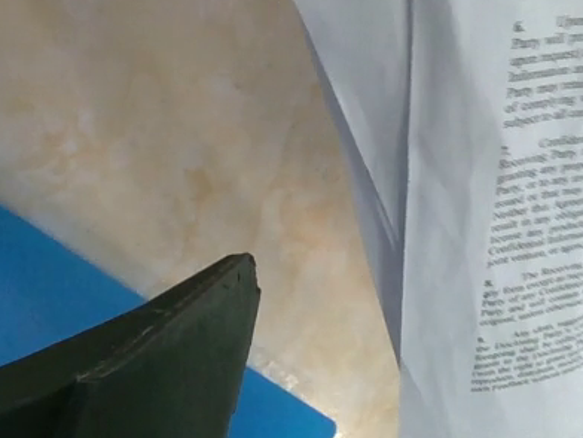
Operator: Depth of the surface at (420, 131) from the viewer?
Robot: Roughly 164 millimetres
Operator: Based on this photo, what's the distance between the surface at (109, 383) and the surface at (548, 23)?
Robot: Roughly 130 millimetres
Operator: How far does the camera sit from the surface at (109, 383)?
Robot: Roughly 90 millimetres
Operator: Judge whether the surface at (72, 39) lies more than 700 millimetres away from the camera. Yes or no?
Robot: No
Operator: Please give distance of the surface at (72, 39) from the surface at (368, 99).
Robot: Roughly 191 millimetres
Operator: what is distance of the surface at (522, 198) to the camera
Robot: Roughly 177 millimetres
